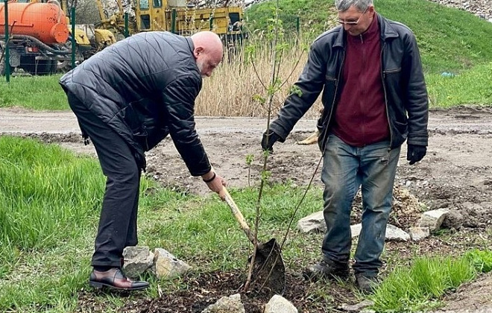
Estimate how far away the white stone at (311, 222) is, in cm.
567.6
